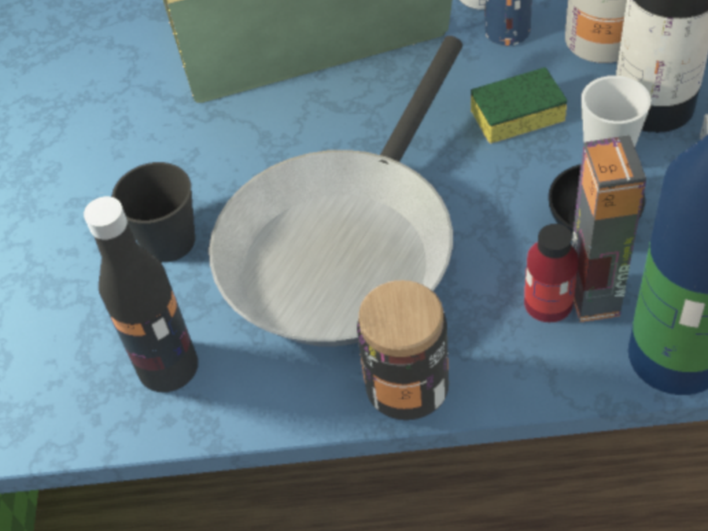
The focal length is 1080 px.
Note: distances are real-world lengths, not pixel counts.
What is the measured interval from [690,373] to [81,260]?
618mm

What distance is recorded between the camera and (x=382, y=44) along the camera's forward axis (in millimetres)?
1271

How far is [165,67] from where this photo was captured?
1.307 metres

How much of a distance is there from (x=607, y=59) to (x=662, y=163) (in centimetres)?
15.8

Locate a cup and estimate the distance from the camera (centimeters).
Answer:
[155, 201], 113.2 centimeters

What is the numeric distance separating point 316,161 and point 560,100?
271 mm

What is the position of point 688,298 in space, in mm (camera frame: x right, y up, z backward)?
(266, -26, -867)

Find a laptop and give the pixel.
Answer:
[302, 18]

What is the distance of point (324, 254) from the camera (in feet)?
3.630

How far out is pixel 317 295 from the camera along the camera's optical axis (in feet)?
3.528

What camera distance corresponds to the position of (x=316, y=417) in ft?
3.266

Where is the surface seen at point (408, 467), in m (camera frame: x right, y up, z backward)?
(0.085, -0.315, -1.689)

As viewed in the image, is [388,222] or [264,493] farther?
[264,493]

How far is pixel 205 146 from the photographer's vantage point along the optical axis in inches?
48.08

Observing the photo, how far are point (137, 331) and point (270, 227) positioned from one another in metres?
0.238

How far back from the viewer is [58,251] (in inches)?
45.08

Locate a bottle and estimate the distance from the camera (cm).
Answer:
(550, 275), 98.0 cm

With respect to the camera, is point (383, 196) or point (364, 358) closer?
point (364, 358)

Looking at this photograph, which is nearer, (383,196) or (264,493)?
(383,196)

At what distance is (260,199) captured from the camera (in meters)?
1.129
